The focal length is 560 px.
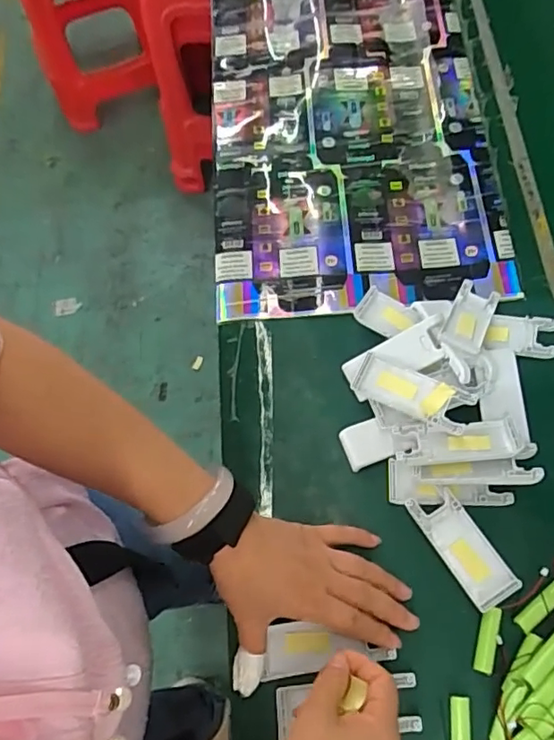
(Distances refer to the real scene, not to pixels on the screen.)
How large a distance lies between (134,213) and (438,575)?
1528 mm

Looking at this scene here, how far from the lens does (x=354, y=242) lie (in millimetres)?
596

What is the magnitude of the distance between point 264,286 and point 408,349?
16.9cm

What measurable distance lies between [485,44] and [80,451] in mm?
695

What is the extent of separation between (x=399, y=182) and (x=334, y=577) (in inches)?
17.21

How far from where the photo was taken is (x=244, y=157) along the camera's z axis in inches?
26.58

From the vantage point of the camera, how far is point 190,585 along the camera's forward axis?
3.360 ft

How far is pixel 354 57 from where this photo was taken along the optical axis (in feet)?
2.401

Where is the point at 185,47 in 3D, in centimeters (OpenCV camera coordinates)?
(-20.8, -75.8, 140.3)

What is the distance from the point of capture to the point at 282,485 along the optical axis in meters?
0.496

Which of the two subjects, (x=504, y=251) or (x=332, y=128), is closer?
(x=504, y=251)

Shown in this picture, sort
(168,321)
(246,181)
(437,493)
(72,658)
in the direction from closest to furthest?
(72,658), (437,493), (246,181), (168,321)

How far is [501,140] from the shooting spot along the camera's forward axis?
2.077 feet

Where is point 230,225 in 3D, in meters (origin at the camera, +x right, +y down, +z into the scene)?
(-0.048, -0.155, 0.628)

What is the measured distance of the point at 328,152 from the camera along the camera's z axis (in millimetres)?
668

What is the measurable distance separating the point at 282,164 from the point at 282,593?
48.3 cm

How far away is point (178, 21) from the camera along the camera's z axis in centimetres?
134.5

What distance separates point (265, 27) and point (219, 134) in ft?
0.628

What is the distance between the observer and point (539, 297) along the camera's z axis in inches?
21.17

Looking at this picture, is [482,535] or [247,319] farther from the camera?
[247,319]

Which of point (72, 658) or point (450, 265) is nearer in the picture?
point (72, 658)

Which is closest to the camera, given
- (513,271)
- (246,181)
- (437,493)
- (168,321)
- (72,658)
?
(72,658)

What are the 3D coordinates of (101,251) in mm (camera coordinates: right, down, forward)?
(-484, -327, 1651)
